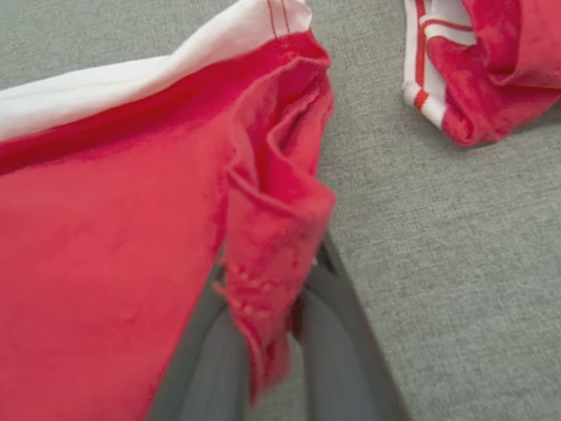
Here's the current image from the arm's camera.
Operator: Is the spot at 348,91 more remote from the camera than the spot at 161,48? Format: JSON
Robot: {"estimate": false}
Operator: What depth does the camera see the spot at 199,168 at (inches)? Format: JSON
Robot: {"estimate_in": 5.9}
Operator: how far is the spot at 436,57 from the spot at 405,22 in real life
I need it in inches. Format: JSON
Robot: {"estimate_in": 1.6}
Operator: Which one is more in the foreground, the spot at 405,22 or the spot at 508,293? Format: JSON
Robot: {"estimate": "spot at 508,293"}
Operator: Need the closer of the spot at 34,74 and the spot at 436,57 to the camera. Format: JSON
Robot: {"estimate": "spot at 436,57"}
